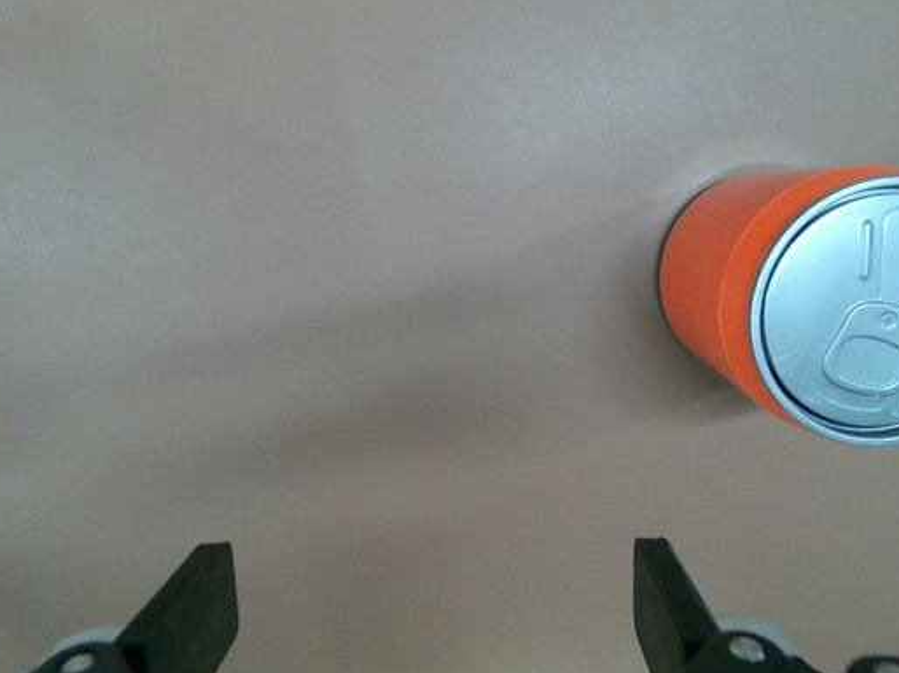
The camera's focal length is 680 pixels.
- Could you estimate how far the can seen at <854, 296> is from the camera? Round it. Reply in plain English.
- Roughly 40 centimeters from the viewpoint.
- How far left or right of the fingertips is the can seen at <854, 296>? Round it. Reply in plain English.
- 24 centimeters right, more or less.
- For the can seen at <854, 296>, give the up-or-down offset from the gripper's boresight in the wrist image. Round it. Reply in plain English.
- It's 4 centimeters up.
